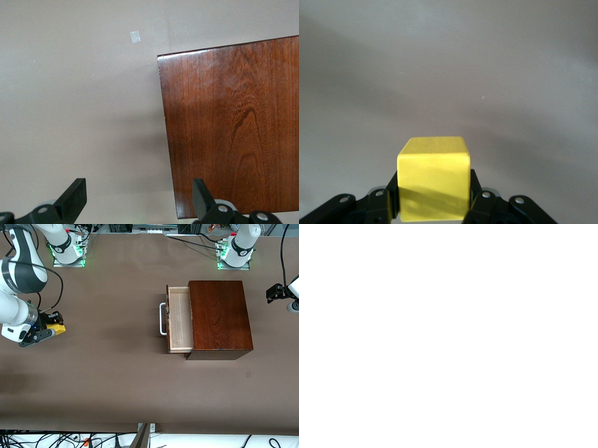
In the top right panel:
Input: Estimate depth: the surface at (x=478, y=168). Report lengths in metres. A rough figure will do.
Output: The depth is 0.41 metres.
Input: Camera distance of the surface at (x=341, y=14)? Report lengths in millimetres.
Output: Close to 353 millimetres.
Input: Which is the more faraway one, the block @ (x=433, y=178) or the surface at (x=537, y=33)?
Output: The surface at (x=537, y=33).
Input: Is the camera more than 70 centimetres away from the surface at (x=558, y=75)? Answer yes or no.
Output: No
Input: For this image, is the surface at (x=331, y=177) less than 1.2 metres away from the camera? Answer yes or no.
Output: Yes
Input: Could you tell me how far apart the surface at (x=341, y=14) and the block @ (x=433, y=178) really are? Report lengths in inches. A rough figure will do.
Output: It's about 15 inches.
